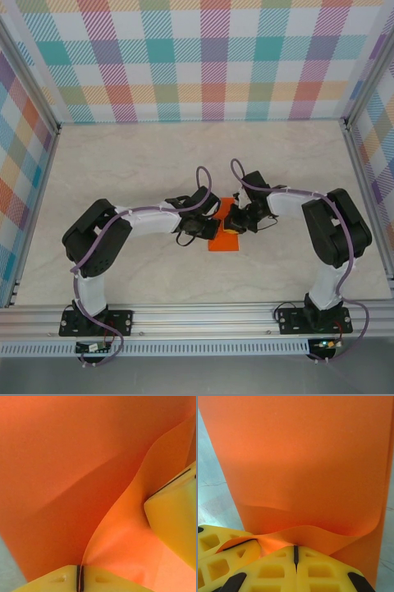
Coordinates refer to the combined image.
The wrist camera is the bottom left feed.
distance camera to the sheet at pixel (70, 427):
8.8cm.
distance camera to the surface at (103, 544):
9.6cm.
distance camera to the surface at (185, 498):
6.9cm.
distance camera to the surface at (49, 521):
9.0cm.
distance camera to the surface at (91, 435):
9.2cm.
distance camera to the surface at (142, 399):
9.7cm.
